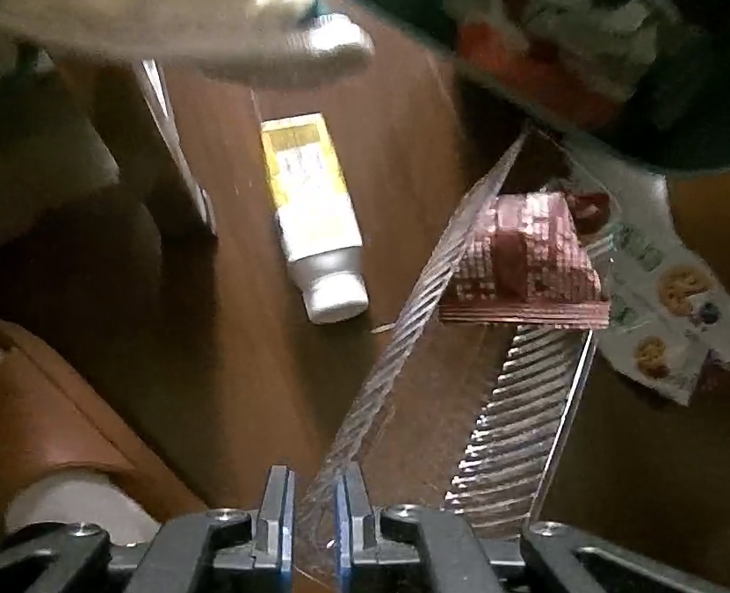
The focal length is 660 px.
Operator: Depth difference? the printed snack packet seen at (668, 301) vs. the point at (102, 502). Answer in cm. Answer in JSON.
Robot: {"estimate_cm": 9.2}
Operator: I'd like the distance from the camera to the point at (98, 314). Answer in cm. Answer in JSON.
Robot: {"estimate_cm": 43.4}
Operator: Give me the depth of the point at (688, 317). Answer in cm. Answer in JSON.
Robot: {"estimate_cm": 41.8}
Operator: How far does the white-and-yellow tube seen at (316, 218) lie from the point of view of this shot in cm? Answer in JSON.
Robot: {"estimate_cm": 41.0}
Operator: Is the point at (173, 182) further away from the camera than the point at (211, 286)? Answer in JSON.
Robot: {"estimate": false}
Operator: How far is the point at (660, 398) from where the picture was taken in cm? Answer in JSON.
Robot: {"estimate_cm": 43.7}
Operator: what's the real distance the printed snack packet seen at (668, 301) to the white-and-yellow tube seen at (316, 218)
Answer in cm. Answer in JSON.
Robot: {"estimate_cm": 24.6}
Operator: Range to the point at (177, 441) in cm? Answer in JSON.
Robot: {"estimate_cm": 41.5}
